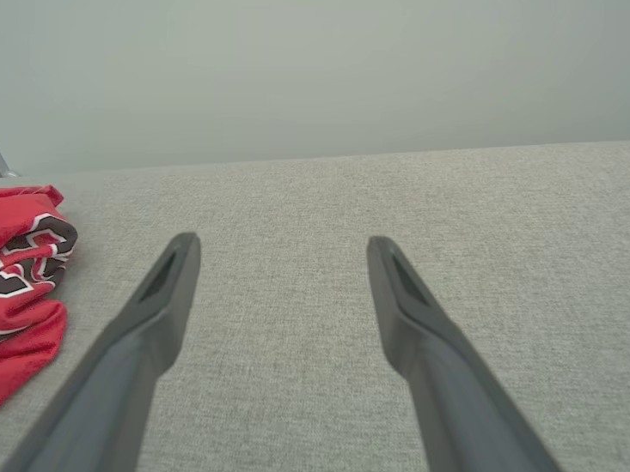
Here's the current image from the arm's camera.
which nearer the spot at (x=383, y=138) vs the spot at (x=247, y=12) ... The spot at (x=247, y=12).
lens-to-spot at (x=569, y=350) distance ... 21.1 cm.
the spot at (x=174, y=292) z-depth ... 8.7 cm.
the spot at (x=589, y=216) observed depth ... 29.3 cm.
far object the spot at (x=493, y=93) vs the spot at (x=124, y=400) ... The spot at (x=493, y=93).
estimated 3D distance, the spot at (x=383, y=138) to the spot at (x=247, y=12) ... 25.5 cm.
